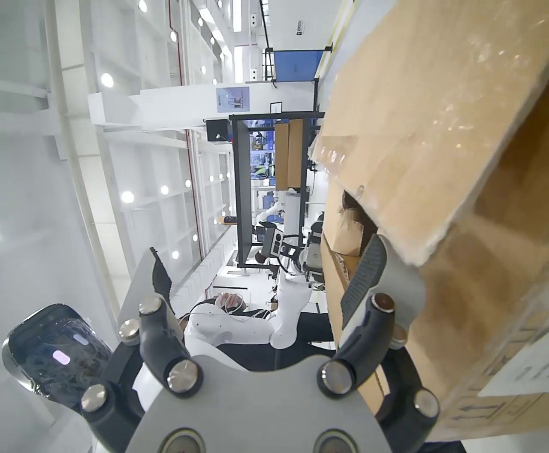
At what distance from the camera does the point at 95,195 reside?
145.55 inches

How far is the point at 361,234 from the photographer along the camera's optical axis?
264mm

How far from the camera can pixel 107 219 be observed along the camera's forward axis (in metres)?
3.87

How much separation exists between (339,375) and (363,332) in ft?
0.05

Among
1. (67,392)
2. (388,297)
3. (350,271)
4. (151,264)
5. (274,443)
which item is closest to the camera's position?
(274,443)

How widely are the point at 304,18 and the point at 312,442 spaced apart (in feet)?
12.70

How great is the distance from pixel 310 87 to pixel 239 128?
3.63 metres

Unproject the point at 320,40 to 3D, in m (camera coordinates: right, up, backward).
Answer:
(0.805, 2.924, -3.074)

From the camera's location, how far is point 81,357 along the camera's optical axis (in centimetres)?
42.2

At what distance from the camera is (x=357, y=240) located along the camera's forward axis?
26.9cm

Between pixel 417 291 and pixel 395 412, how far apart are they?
0.125 ft

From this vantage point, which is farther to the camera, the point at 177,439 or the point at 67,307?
the point at 67,307

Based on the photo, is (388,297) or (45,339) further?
(45,339)

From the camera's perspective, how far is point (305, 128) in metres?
0.94

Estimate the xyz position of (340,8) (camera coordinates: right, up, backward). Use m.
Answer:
(0.937, 2.873, -2.495)

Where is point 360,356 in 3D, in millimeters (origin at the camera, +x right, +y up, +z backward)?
(26, -37, -59)

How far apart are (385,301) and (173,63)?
6.41 metres

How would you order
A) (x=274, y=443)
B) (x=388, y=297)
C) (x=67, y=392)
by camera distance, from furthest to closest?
1. (x=67, y=392)
2. (x=388, y=297)
3. (x=274, y=443)

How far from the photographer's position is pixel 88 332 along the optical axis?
476 millimetres

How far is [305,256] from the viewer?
45.6 cm

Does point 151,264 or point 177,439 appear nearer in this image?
point 177,439

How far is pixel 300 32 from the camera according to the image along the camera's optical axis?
290.3cm

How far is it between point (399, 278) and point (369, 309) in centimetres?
1.7
